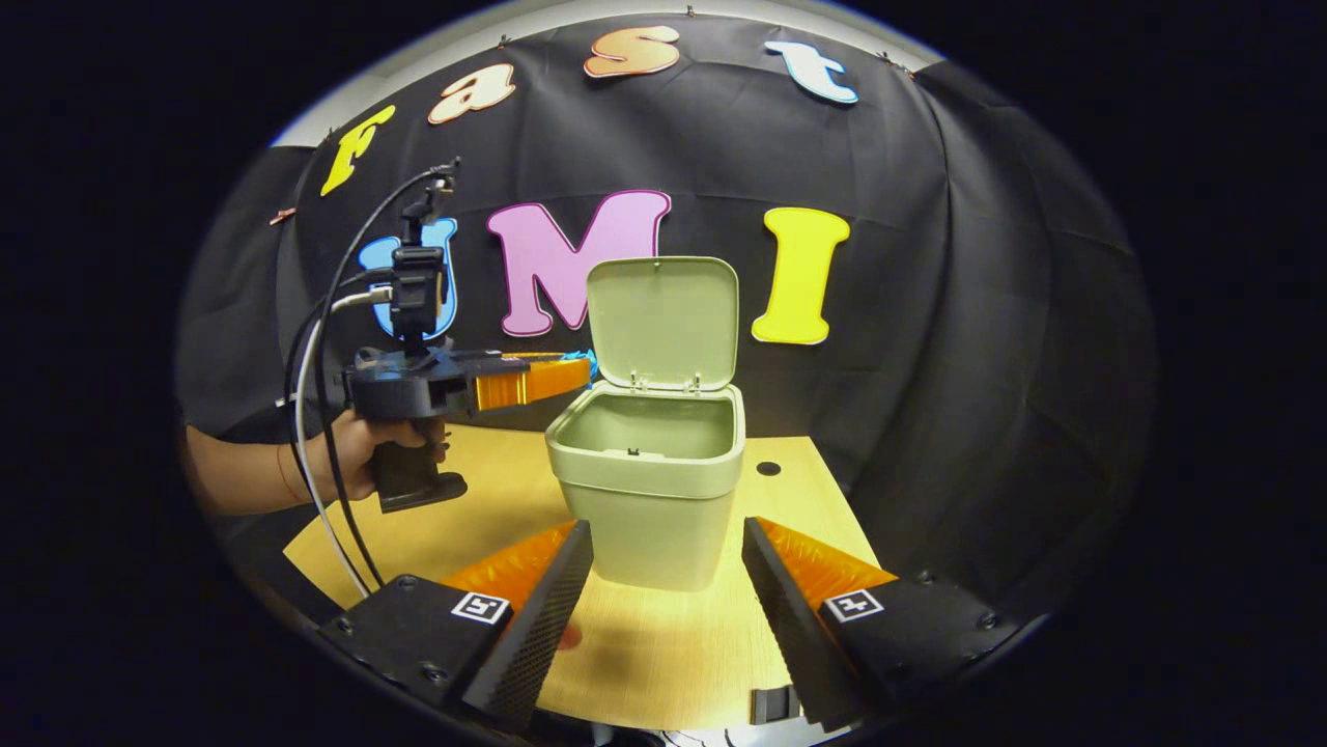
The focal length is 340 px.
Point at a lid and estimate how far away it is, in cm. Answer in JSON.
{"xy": [660, 297], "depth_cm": 39.7}
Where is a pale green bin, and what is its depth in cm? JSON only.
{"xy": [647, 437], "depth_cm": 51.8}
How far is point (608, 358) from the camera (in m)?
0.457
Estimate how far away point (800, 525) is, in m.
0.480
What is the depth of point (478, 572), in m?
0.086
